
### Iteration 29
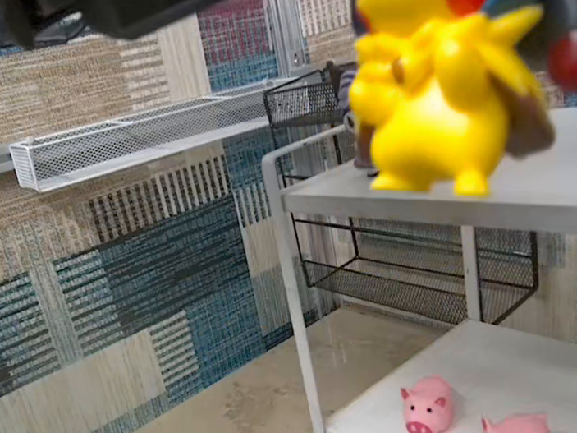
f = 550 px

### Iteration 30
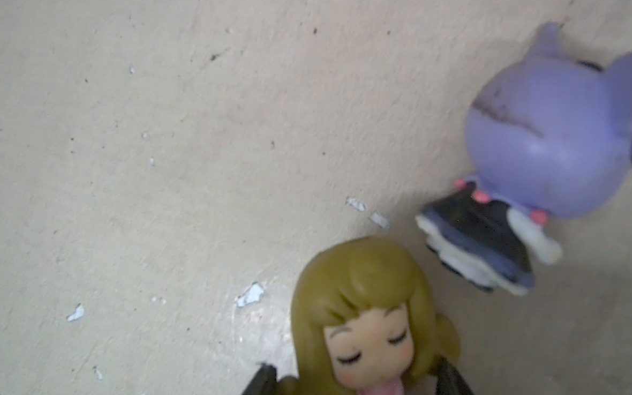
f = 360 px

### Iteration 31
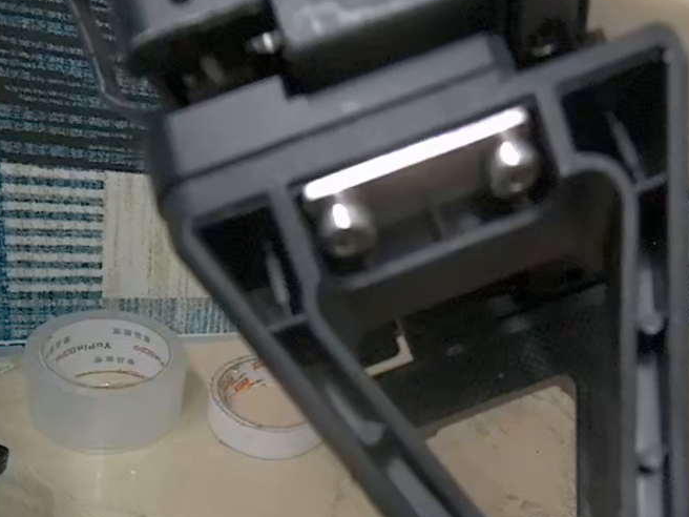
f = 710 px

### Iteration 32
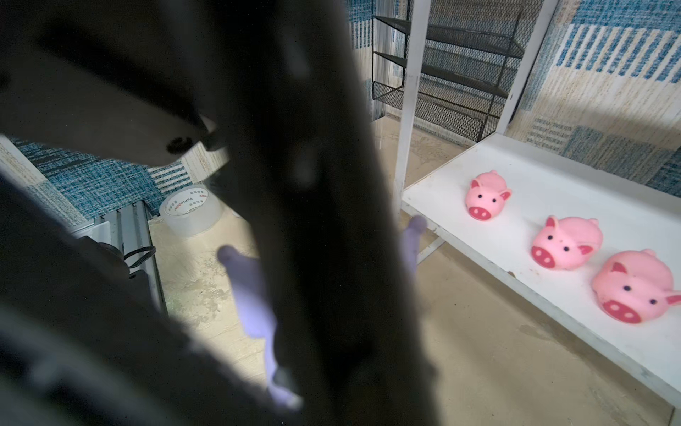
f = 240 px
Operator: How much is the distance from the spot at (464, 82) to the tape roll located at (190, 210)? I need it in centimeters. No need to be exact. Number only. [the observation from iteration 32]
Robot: 65
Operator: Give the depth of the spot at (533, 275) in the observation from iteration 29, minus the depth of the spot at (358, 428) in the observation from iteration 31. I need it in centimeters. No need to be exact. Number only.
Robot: 66
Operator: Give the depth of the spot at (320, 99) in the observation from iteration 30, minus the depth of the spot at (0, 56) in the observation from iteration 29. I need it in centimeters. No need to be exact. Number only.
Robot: -58
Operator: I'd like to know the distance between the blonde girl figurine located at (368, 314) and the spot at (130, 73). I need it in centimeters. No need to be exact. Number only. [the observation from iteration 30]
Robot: 13
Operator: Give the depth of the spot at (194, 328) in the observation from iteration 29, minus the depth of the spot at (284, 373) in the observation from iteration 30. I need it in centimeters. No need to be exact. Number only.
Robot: 78
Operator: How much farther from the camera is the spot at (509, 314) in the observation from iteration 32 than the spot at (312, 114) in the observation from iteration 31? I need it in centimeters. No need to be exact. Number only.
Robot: 23
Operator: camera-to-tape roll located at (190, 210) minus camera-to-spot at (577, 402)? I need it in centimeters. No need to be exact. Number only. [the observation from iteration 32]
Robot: 21
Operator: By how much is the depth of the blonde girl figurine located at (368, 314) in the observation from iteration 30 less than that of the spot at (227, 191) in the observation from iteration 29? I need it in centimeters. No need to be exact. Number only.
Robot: 85
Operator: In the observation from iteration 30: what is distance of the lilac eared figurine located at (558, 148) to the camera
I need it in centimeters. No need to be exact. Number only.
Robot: 6
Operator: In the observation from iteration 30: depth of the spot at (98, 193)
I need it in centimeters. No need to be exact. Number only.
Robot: 16
